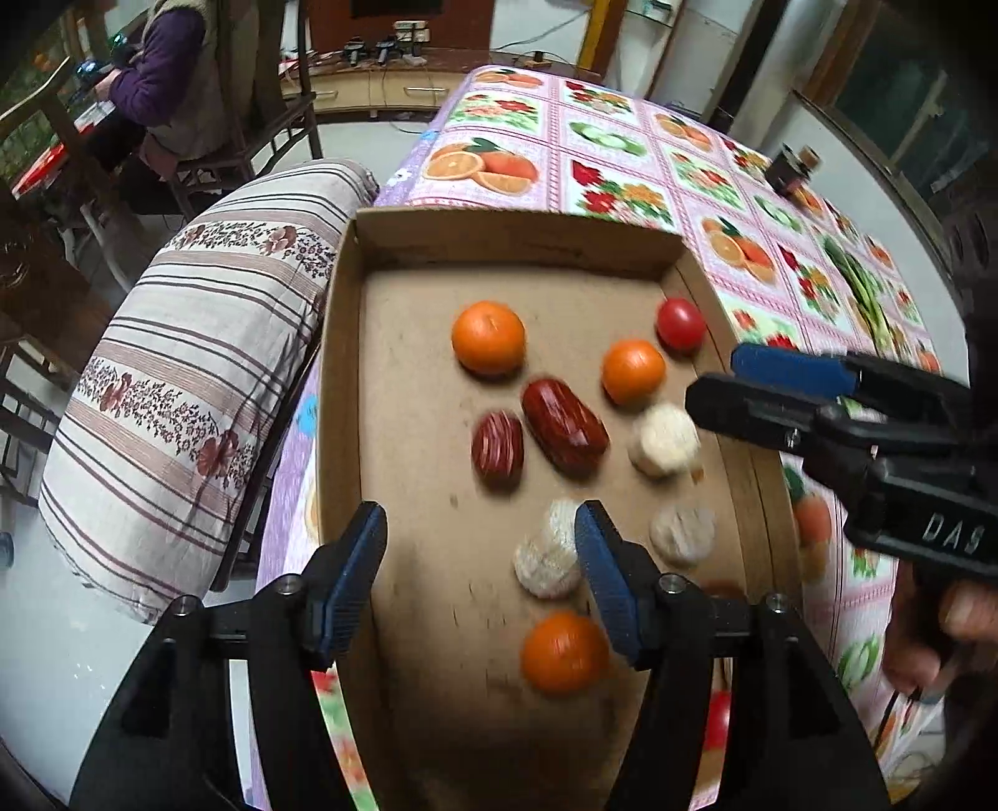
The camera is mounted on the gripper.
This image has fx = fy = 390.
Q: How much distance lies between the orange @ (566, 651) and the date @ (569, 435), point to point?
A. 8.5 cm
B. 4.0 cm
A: A
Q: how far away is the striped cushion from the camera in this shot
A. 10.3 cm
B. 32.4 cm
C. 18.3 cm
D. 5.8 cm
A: B
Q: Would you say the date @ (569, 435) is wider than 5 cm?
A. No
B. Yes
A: A
